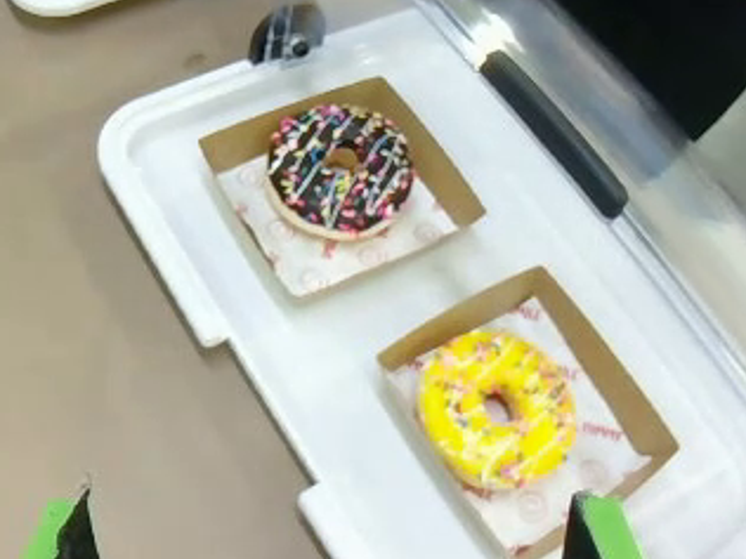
Q1. To nest the sprinkled donut at (341, 180) onto the yellow donut at (482, 366), which horizontal direction must the sprinkled donut at (341, 180) move as the camera sees it: right or left?
1) right
2) left
A1. 1

Q2. Seen from the camera, does reaching the sprinkled donut at (341, 180) from its left put the hand between the yellow donut at (482, 366) and the sprinkled donut at (341, 180)?
1) yes
2) no
A2. 2

Q3. If the picture were mirrored top-to-bottom, would the sprinkled donut at (341, 180) then sit nearer the top edge than the yellow donut at (482, 366)?
1) yes
2) no
A3. 2

Q4. If y coordinates were measured upward from the bottom edge of the photo, which of the sprinkled donut at (341, 180) or the yellow donut at (482, 366) would have the larger y?
1) the yellow donut
2) the sprinkled donut
A4. 2

